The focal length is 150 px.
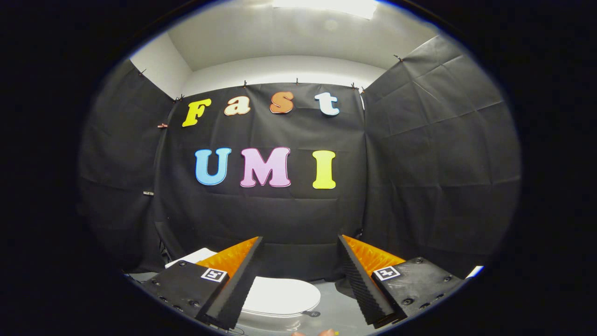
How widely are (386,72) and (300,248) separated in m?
1.658

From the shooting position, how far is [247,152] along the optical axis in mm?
1078

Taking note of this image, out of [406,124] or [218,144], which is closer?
[406,124]

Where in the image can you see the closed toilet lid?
(280, 294)

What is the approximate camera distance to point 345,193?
1.061m

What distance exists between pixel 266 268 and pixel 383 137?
1464 millimetres

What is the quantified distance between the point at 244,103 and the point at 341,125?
0.876m

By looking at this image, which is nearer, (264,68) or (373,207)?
(373,207)

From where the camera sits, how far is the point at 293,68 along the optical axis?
123.4 cm

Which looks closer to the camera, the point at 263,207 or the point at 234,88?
the point at 263,207

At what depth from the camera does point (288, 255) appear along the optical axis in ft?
3.220

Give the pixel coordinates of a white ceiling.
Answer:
(289, 37)

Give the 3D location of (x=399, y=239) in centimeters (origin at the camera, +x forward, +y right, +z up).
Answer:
(67.9, 59.8, -48.8)

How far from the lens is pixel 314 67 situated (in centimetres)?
124.5

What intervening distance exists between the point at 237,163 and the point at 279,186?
1.255ft

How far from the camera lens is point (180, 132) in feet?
3.404

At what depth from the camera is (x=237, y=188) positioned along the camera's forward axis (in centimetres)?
103.1

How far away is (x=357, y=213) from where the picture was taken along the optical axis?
1.051m

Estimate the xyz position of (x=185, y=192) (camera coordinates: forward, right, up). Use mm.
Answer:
(981, -1010, -221)
